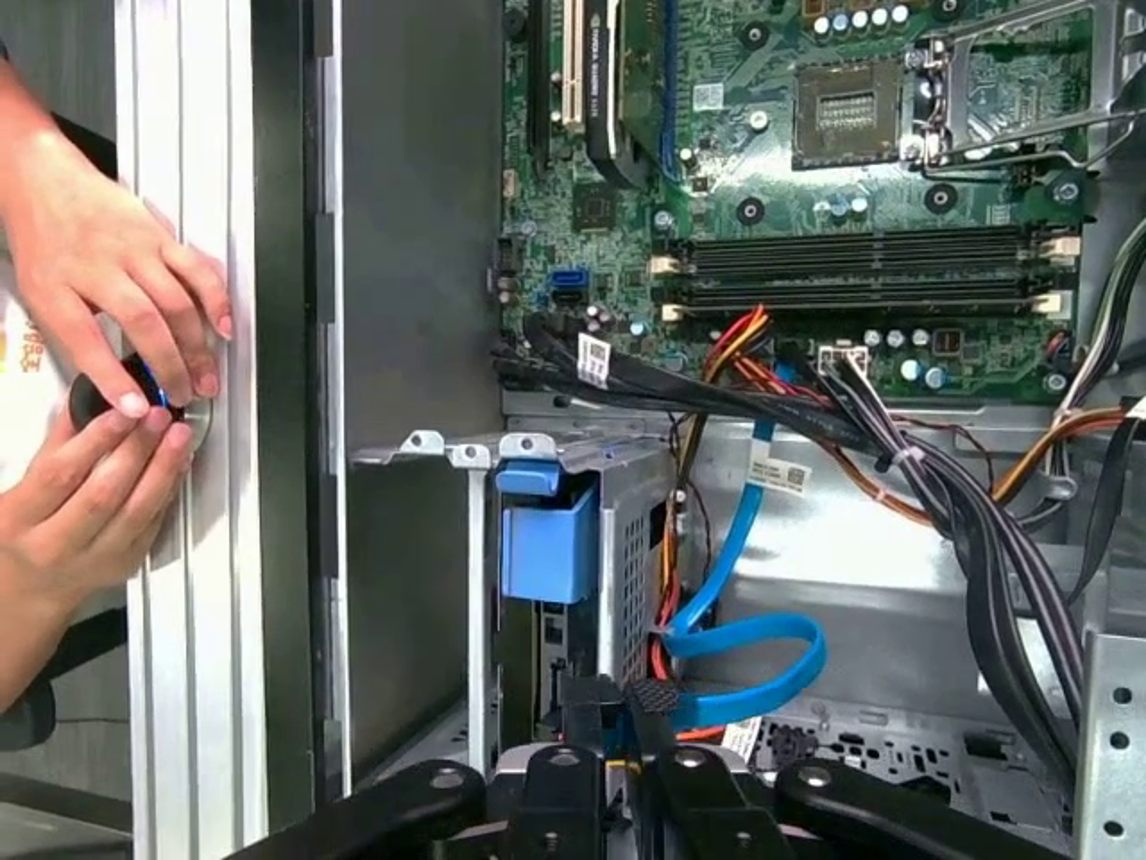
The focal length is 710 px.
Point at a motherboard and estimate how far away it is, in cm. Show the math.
Pixel: (718, 160)
Opposite edges: (501, 193), (1092, 202)
Size in pixels = √((1092 − 501)² + (202 − 193)²) = 591 px
True size ≈ 24.7 cm
Depth = focal length × true size / size in pixels = 710 × 24.7 / 591 = 29.7 cm
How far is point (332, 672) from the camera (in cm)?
21.7
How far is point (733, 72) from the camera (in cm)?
30.8
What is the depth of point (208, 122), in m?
0.440
